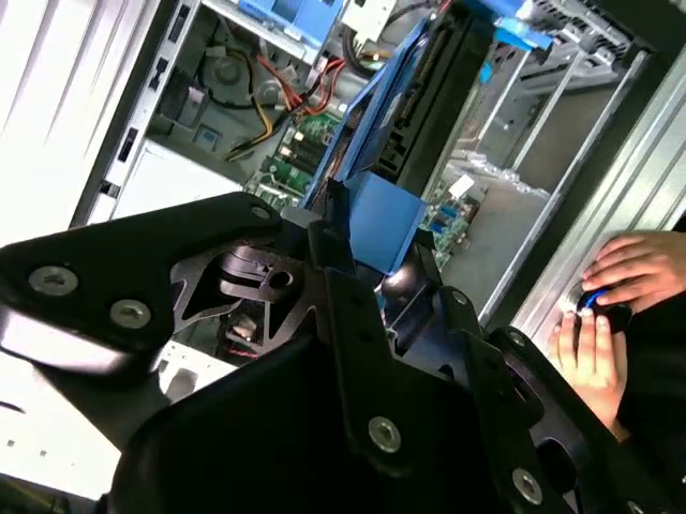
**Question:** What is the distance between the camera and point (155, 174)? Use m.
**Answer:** Approx. 0.320m.

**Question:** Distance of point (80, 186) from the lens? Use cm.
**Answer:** Approx. 30.2cm.

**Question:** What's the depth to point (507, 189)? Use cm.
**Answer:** Approx. 45.3cm.

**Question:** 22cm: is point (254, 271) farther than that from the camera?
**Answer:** No.

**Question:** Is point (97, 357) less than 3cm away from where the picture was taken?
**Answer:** No.

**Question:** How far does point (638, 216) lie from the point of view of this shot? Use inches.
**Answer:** Approx. 22.4in.

